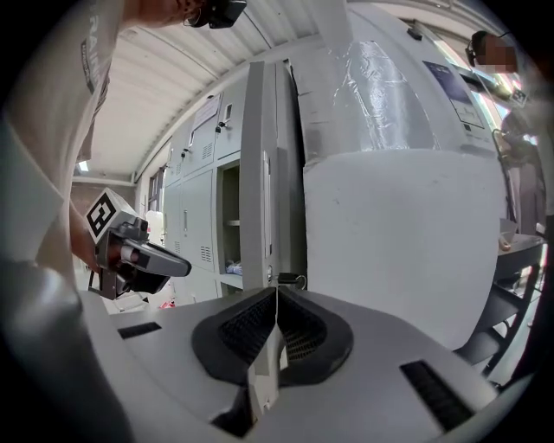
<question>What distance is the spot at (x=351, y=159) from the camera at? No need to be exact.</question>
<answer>0.22 m</answer>
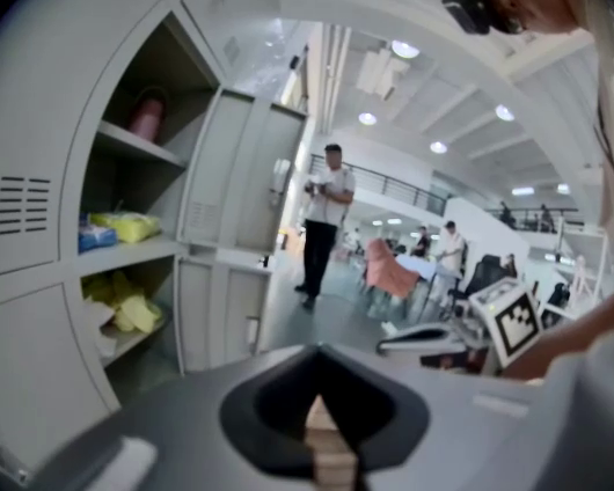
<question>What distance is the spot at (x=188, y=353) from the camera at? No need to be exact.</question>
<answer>0.43 m</answer>
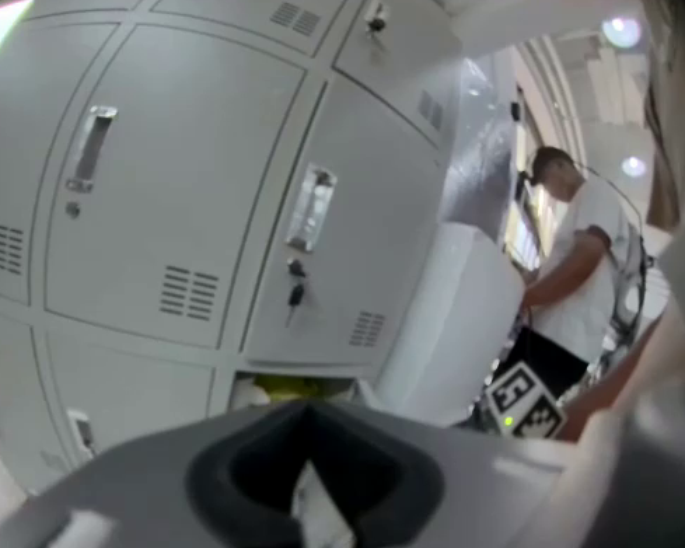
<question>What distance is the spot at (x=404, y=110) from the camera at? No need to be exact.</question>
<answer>0.33 m</answer>
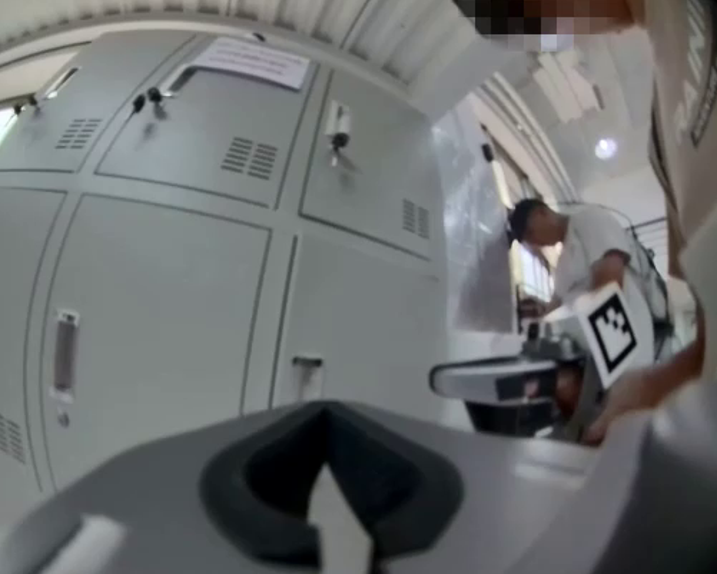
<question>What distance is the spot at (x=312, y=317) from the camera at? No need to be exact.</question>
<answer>0.25 m</answer>
